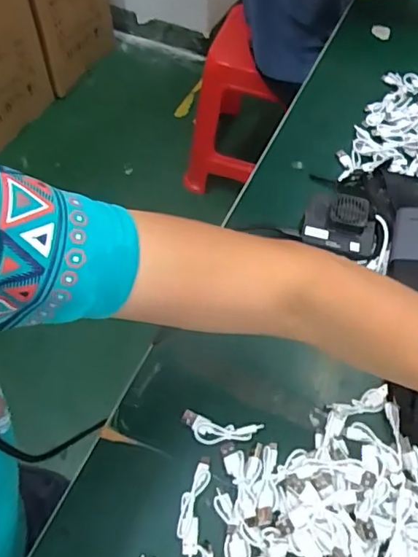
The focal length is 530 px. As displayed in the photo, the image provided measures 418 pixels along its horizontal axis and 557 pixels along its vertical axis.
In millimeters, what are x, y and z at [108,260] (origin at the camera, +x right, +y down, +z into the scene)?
(-59, -11, 317)

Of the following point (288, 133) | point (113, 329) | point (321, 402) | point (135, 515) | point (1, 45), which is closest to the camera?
point (135, 515)

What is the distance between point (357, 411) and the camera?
506 millimetres

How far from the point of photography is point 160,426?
505 millimetres

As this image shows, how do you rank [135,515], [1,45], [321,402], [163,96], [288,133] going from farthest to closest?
1. [163,96]
2. [1,45]
3. [288,133]
4. [321,402]
5. [135,515]

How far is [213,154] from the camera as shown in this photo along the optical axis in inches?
54.64

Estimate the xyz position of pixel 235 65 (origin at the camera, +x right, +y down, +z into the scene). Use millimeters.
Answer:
(59, -484, 1165)

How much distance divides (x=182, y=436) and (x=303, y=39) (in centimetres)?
85.2

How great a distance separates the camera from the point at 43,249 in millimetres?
301

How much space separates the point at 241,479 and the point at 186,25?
1.639m

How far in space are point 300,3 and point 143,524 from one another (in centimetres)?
91.7

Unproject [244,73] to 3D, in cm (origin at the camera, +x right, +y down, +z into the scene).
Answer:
(7.9, -46.0, 114.5)

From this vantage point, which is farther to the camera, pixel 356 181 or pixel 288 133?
pixel 288 133

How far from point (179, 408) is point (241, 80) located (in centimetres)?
87.2

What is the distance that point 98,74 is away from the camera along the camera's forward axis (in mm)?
1676

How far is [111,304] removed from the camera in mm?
323

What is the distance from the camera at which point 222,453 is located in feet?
1.595

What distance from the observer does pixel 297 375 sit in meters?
0.531

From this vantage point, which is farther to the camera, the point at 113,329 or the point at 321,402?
the point at 113,329

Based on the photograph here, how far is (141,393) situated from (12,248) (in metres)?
0.260

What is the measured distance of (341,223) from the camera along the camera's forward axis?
56.9 centimetres

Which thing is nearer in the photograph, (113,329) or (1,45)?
(113,329)

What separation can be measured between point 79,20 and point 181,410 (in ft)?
4.484
